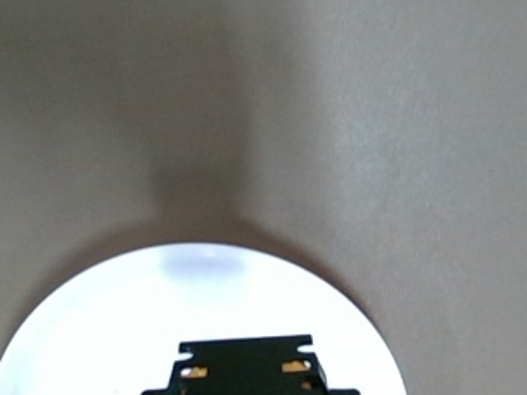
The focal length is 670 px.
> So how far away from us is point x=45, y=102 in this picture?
11.0 inches
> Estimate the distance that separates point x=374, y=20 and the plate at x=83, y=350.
7.5 inches
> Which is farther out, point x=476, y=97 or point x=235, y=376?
point x=476, y=97
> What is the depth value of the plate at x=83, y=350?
11.8 inches
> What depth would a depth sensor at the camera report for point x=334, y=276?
11.7 inches
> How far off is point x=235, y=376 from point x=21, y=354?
6.9 inches
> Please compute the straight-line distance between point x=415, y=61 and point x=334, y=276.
3.9 inches
